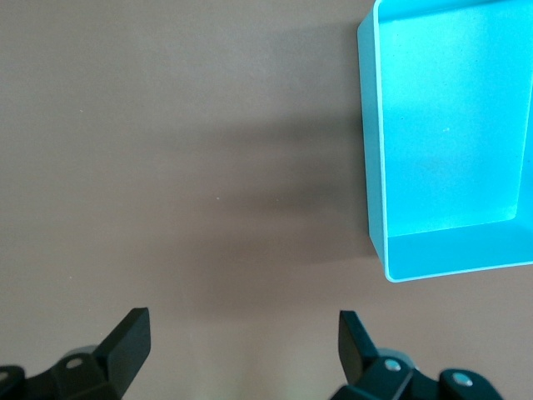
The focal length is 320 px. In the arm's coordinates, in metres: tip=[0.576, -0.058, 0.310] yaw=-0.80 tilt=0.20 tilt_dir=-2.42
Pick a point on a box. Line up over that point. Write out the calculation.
Box: pixel (372, 167)
Going straight down, the gripper lands at: (260, 175)
Error right in the picture ≈ 0.143 m
Error up in the picture ≈ 0.022 m
Picture right, in the arm's axes = (cos(yaw), sin(yaw)) = (cos(-0.80), sin(-0.80)) = (0.697, -0.717)
Picture up, in the arm's axes = (-sin(yaw), cos(yaw)) = (0.717, 0.697)
Move = error right * picture right + error up * picture up = 0.143 * (0.697, -0.717) + 0.022 * (0.717, 0.697) = (0.115, -0.087) m
Target = tip + move = (0.576, -0.058) + (0.115, -0.087) = (0.691, -0.145) m
Length of the move = sqrt(0.115^2 + (-0.087)^2) = 0.144 m
Lined up to begin with (within 0.02 m)? 0.144 >= 0.02, so no
